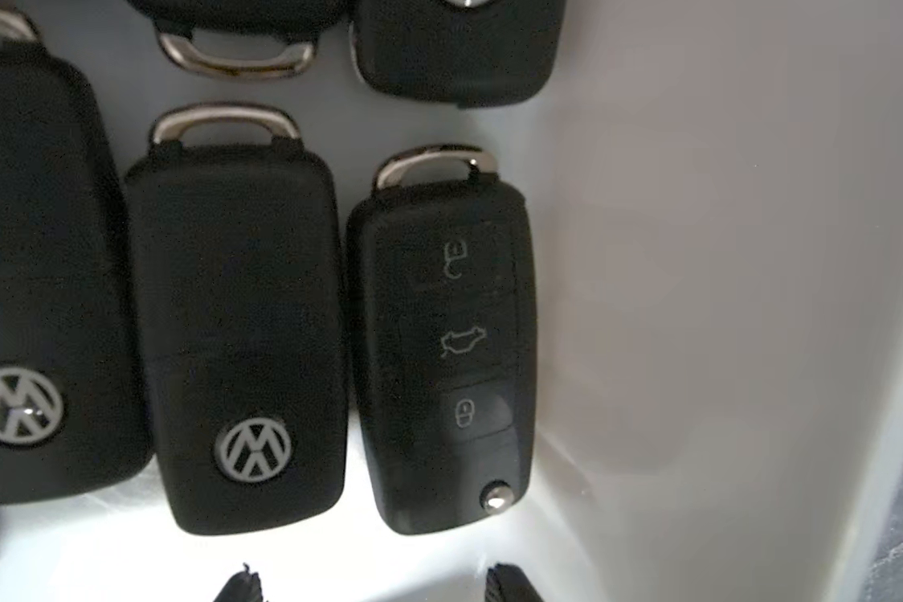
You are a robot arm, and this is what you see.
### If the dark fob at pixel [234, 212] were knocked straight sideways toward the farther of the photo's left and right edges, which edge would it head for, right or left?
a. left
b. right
b. right

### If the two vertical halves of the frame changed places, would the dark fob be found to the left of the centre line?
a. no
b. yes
a. no

